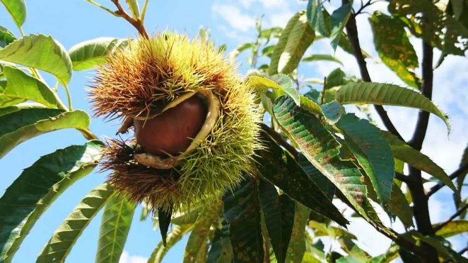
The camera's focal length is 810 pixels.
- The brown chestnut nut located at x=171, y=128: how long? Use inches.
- 1.4 inches
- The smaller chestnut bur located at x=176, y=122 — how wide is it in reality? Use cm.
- 8.2 centimetres
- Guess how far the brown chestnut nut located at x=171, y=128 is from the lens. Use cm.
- 37.6 centimetres
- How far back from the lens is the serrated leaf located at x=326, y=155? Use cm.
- 37.0 centimetres
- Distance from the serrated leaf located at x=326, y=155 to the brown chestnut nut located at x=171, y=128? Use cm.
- 7.2 centimetres
